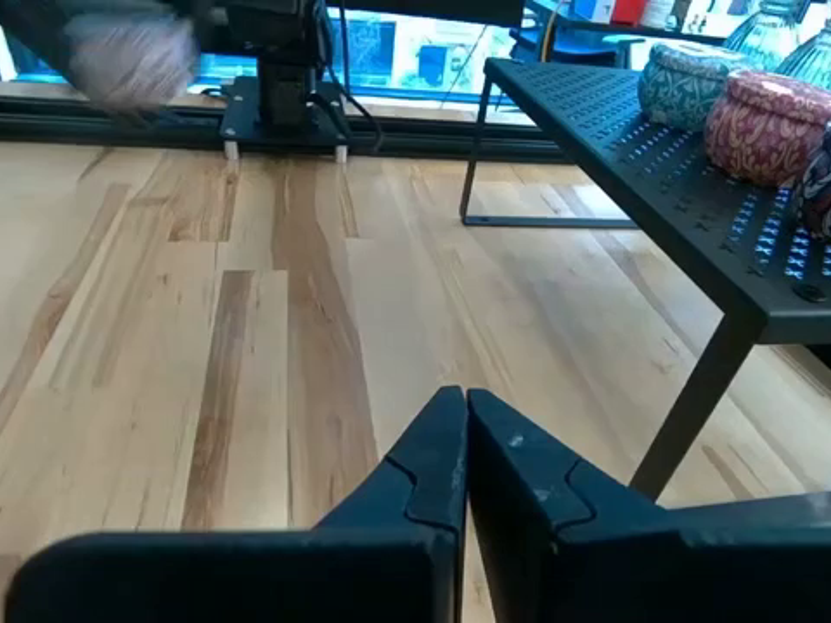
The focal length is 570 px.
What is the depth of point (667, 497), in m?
0.282
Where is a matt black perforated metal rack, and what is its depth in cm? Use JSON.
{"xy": [795, 293], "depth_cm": 18.3}
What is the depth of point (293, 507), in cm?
25.2
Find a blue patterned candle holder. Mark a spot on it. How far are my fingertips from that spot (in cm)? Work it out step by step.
Where the fingertips would meet: at (473, 411), depth: about 10.9 cm
Blue patterned candle holder: at (688, 68), depth: about 30.8 cm
Forward = object depth - fingertip depth = 30.8 - 10.9 = 19.9 cm
Right of the fingertips: about 13.7 cm
Down from the fingertips: about -15.4 cm
Total distance = sqrt(forward^2 + right^2 + down^2) = sqrt(19.9^2 + 13.7^2 + (-15.4)^2) = 28.7 cm
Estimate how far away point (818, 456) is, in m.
0.317
